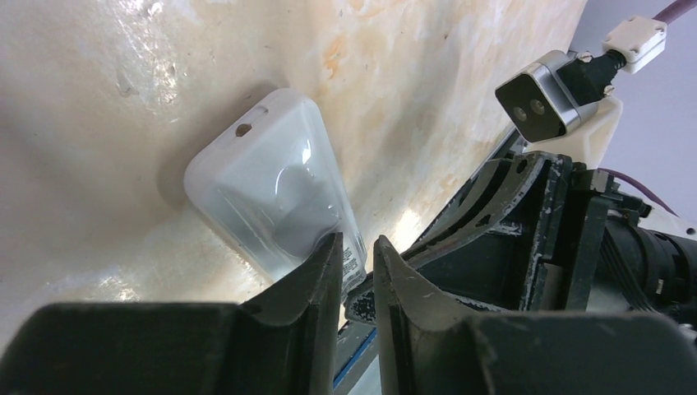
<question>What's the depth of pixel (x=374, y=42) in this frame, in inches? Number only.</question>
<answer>6.0</answer>
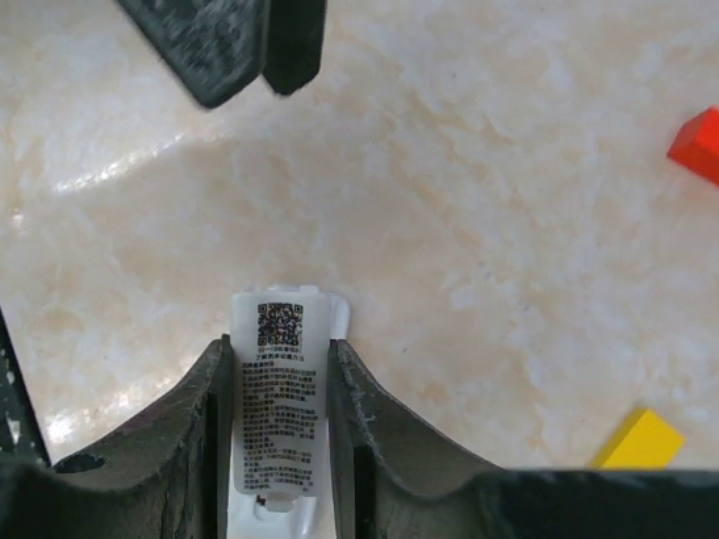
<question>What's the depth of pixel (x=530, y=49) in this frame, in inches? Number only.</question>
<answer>14.3</answer>
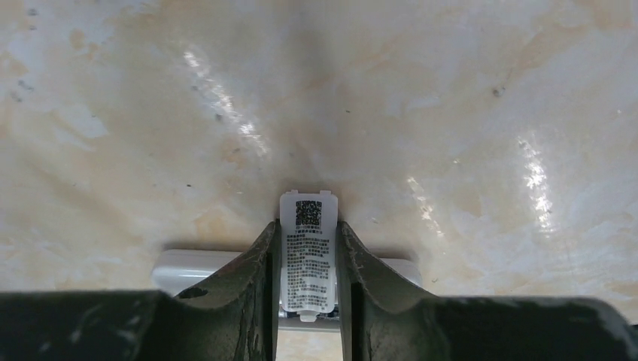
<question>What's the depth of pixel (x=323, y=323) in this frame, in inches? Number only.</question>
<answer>6.4</answer>
